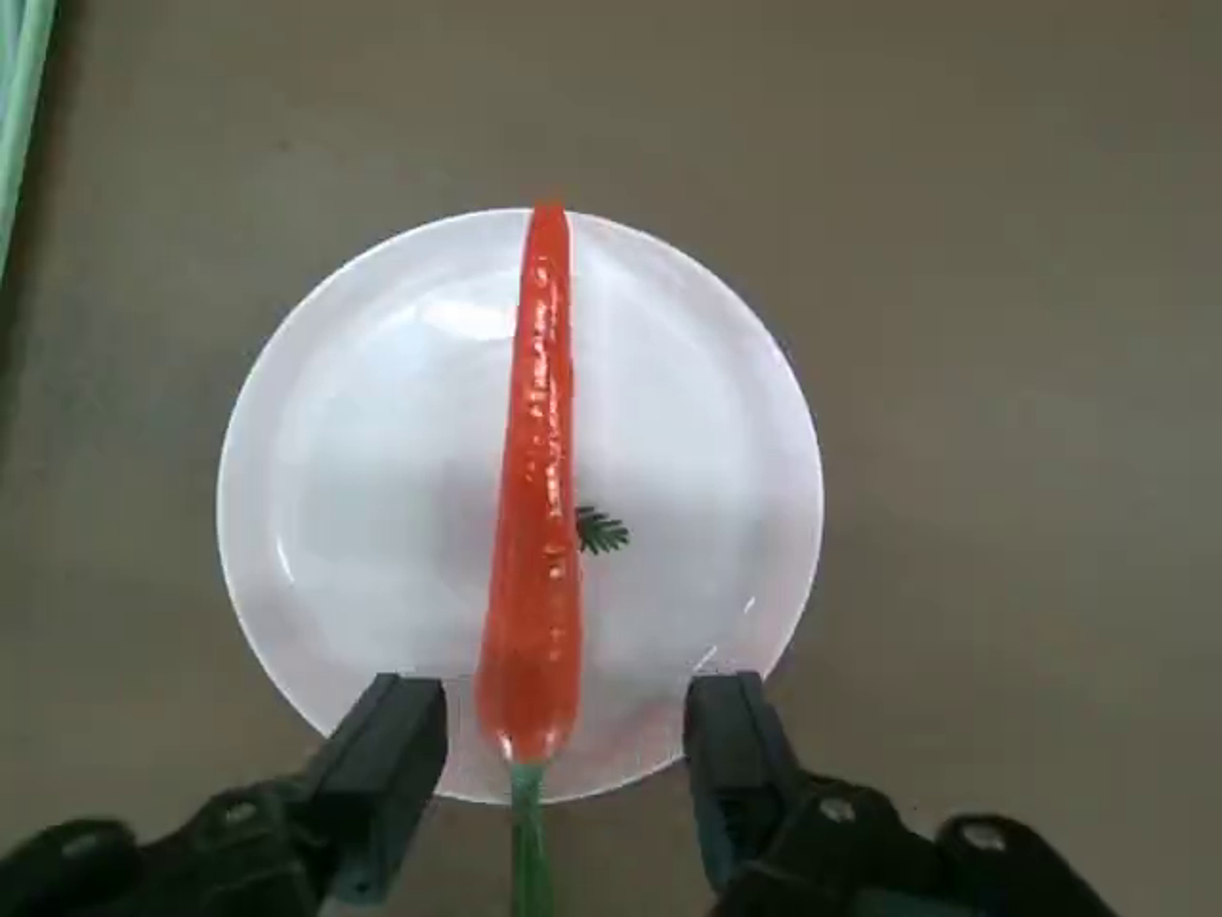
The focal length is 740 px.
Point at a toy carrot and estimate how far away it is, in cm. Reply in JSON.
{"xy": [527, 677], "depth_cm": 20.9}
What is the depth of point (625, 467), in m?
0.239
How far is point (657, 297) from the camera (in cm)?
22.8
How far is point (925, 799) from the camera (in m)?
0.268
